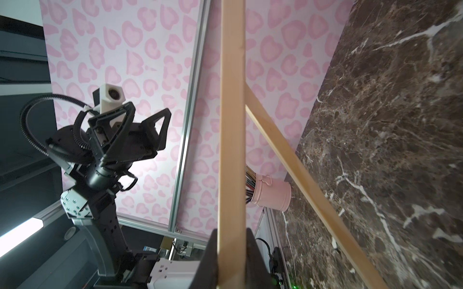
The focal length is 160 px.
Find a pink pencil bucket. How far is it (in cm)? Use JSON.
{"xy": [272, 192], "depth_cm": 49.2}
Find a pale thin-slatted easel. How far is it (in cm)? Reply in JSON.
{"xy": [238, 97], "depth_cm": 8.0}
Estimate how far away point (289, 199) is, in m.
0.494
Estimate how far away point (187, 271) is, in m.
0.394
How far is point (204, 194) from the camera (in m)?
0.723
